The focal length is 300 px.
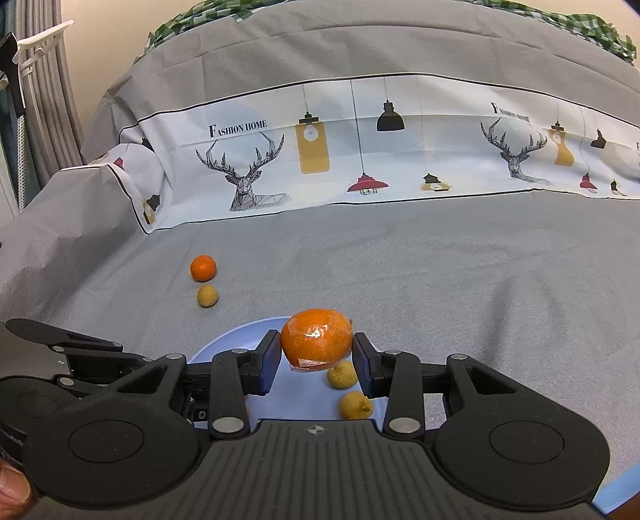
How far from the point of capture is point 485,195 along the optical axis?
502 millimetres

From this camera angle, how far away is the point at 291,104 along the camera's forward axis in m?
0.556

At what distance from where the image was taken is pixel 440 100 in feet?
1.668

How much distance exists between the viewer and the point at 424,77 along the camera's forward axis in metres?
0.493

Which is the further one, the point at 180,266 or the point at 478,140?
the point at 478,140

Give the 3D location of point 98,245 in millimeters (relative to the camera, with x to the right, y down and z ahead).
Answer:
(-370, -39, 406)

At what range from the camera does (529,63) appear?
0.440m

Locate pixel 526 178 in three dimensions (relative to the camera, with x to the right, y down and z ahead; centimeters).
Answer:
(47.6, -20.6, 53.9)

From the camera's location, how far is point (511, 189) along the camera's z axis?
19.99 inches

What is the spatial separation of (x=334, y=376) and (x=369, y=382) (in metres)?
0.155

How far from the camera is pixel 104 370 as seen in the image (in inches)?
5.41

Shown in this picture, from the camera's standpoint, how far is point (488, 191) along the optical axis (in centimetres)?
51.5

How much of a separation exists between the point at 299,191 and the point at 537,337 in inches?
19.38

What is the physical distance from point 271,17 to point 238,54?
11.4 centimetres

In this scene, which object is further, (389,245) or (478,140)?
(478,140)

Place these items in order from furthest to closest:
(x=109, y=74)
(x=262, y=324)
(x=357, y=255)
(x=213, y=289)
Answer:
1. (x=109, y=74)
2. (x=357, y=255)
3. (x=213, y=289)
4. (x=262, y=324)

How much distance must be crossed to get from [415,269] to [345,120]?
366mm

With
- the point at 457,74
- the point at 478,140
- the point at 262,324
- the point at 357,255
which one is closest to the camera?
the point at 262,324

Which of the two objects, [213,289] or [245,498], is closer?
[245,498]

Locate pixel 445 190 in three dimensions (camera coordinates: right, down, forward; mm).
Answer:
(246, -150, 528)

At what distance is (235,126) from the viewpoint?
0.580 m

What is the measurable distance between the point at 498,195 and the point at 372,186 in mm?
258

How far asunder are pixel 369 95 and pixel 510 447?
62.3cm
